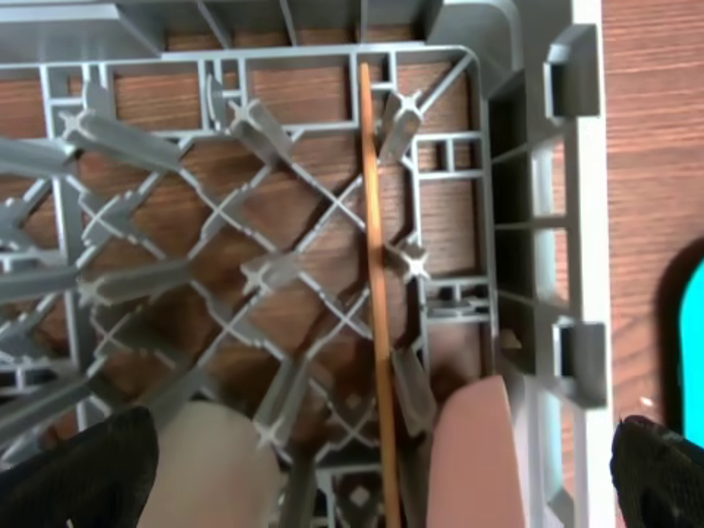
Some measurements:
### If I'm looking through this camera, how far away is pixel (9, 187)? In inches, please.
Roughly 9.8 inches.

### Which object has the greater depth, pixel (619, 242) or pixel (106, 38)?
Pixel (619, 242).

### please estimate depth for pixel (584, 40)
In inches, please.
Roughly 5.8 inches.

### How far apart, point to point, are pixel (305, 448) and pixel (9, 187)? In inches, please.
Roughly 7.8 inches.

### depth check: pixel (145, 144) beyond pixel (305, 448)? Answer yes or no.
No.

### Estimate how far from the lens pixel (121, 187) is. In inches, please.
Roughly 9.7 inches.

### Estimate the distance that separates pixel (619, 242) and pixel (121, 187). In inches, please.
Roughly 10.3 inches.

